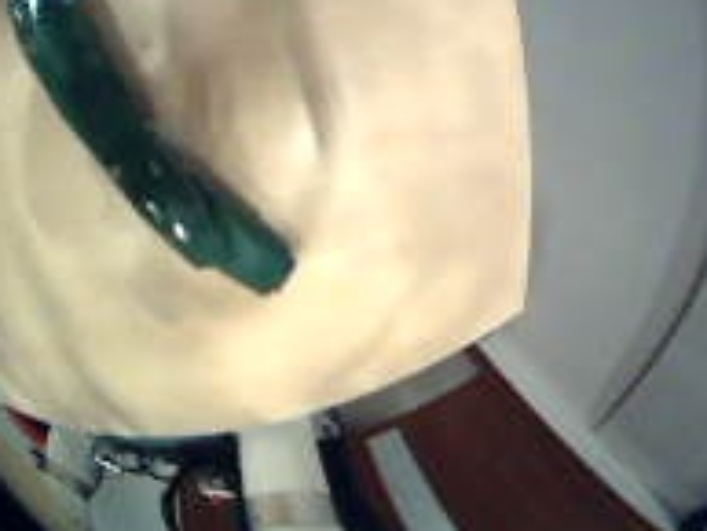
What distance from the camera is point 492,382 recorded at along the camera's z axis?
137.8 cm

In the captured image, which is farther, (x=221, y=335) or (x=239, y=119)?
(x=221, y=335)

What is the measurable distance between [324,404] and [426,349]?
13.2 cm

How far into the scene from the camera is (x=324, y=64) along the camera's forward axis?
0.133 m

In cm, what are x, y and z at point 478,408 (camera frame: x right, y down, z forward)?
(61.4, 80.1, 136.9)

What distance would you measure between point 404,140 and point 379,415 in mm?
1816

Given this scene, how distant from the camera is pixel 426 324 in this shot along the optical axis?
0.286 metres

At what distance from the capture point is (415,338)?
0.294 meters

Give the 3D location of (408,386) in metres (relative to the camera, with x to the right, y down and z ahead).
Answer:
(0.304, 0.737, 1.651)

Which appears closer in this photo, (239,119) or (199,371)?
(239,119)

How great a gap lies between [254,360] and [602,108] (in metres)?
0.720

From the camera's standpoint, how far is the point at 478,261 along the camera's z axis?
0.844 ft

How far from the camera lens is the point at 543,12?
335mm

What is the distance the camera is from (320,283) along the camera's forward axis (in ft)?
0.730

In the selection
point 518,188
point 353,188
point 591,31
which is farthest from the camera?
point 591,31

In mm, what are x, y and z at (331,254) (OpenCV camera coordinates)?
(-16, -8, 209)

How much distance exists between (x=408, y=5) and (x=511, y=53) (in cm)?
9.7

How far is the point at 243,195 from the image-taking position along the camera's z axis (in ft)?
0.556

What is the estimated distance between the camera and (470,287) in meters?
0.275

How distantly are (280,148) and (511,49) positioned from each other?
195 mm

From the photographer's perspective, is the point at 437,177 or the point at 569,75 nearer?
the point at 437,177

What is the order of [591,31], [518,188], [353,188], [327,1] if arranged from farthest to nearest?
[591,31] → [518,188] → [353,188] → [327,1]

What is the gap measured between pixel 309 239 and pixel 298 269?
0.084 feet
